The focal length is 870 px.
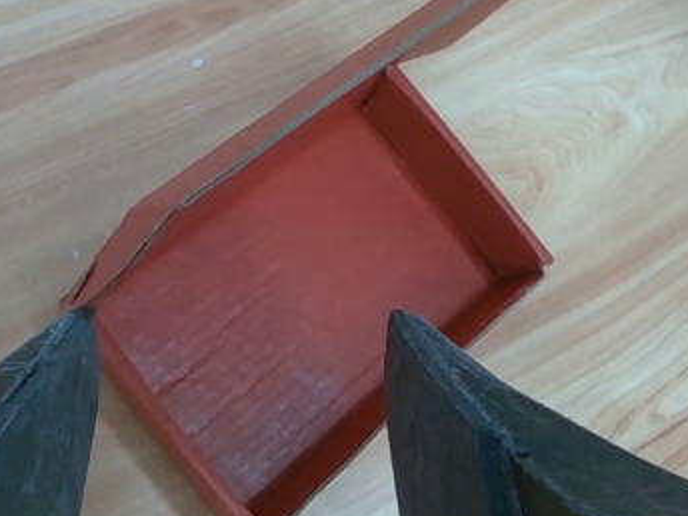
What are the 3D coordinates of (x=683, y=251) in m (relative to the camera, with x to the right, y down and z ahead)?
(0.123, -0.003, 0.334)

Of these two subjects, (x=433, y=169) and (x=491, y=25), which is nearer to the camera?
(x=433, y=169)

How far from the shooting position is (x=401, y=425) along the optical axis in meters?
0.133

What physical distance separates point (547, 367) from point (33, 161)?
0.179 meters

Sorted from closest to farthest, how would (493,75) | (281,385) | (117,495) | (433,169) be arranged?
(117,495), (281,385), (433,169), (493,75)

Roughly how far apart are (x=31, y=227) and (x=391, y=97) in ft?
0.395

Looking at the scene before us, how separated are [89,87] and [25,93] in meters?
0.020

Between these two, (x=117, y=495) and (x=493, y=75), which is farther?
(x=493, y=75)

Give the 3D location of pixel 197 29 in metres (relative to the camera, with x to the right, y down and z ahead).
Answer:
(-0.049, -0.076, 0.281)

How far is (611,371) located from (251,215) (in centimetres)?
13.6

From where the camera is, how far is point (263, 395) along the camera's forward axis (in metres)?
0.255

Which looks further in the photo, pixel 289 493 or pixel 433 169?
pixel 433 169

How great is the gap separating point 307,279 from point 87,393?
141 millimetres

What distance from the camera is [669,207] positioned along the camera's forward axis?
1.106ft

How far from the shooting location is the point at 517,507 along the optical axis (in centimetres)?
8.2

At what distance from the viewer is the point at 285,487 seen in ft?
0.803

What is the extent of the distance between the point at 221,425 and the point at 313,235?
0.218 feet

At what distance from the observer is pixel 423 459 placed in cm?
11.8

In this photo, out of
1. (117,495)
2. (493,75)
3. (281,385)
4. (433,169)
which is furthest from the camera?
(493,75)

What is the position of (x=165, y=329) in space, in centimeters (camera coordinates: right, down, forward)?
(-5.3, 2.1, 24.9)

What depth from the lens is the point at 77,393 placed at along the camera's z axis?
4.92 inches

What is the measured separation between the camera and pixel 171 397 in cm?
24.5

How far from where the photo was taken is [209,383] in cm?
25.0
